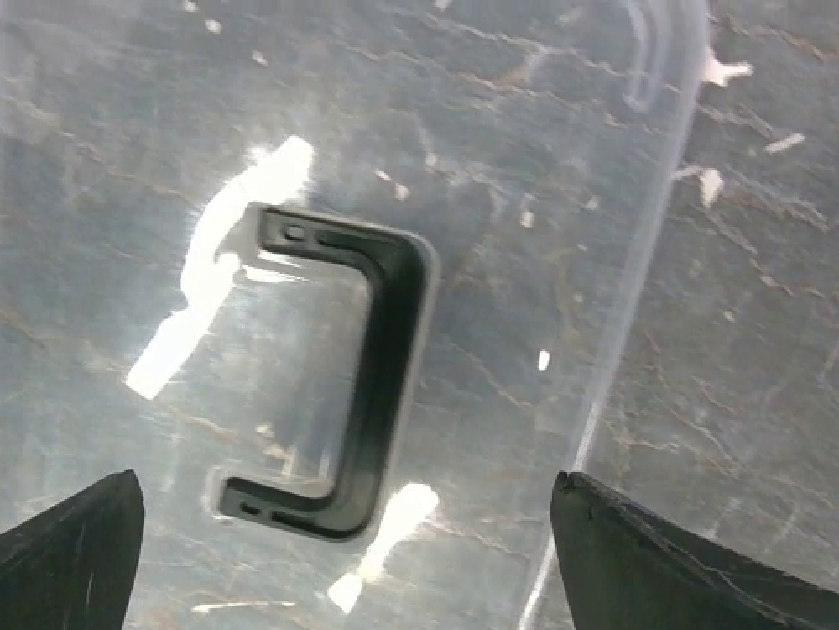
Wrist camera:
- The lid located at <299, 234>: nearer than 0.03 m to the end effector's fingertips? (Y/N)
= N
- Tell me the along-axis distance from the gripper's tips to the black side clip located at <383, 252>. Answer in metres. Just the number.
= 0.066
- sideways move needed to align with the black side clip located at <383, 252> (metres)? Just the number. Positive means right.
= +0.010
